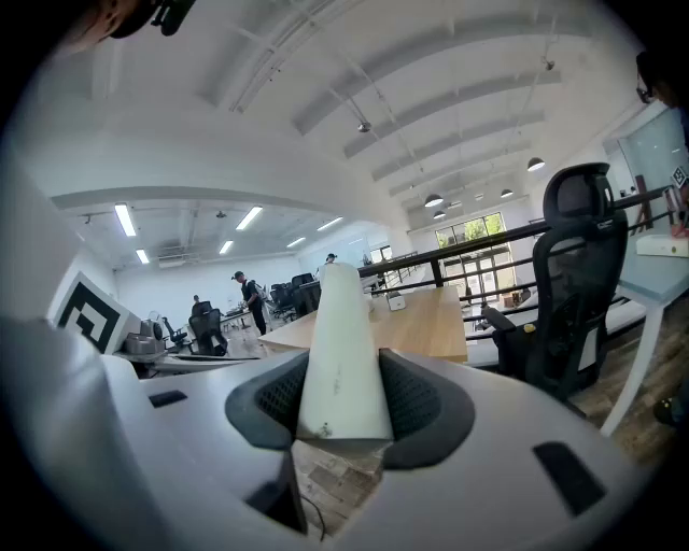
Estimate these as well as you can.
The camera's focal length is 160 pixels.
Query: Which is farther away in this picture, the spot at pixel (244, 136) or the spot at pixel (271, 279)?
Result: spot at pixel (271, 279)
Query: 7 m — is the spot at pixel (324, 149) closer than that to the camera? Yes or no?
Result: Yes
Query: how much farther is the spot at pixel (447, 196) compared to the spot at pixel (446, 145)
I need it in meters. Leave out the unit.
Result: 1.84
